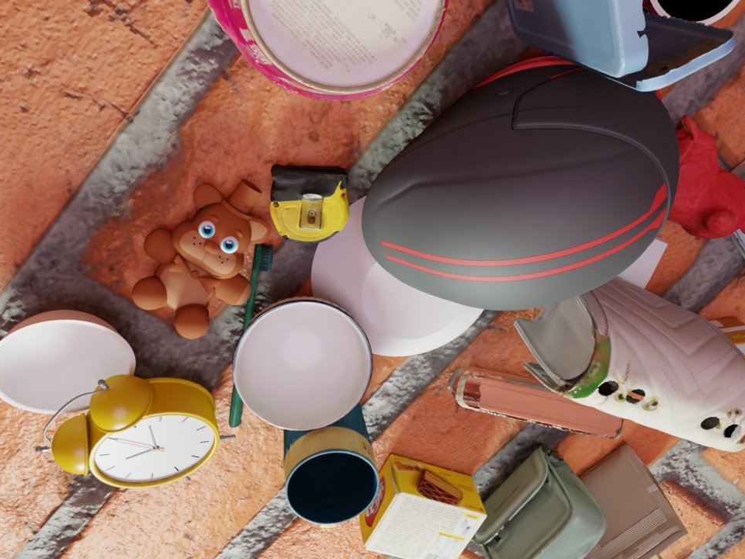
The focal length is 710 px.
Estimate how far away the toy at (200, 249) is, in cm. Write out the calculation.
Endpoints: (139, 307), (260, 190)
Actual size ≈ 13.6 cm
Apparent size = √((260 - 139)² + (307 - 190)²) = 168 px
Distance = focal length × actual size / apparent size = 710 × 13.6 / 168 = 57.5 cm
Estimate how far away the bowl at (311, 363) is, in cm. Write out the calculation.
Endpoints: (232, 363), (372, 363)
Actual size ≈ 12.3 cm
Apparent size = 372 - 232 = 140 px
Distance = focal length × actual size / apparent size = 710 × 12.3 / 140 = 62.4 cm
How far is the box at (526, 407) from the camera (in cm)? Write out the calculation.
Endpoints: (449, 383), (623, 421)
Actual size ≈ 18.4 cm
Apparent size = √((623 - 449)² + (421 - 383)²) = 178 px
Distance = focal length × actual size / apparent size = 710 × 18.4 / 178 = 73.4 cm
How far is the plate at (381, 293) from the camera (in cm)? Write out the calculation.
Endpoints: (330, 237), (443, 345)
Actual size ≈ 14.0 cm
Apparent size = √((443 - 330)² + (345 - 237)²) = 156 px
Distance = focal length × actual size / apparent size = 710 × 14.0 / 156 = 63.7 cm
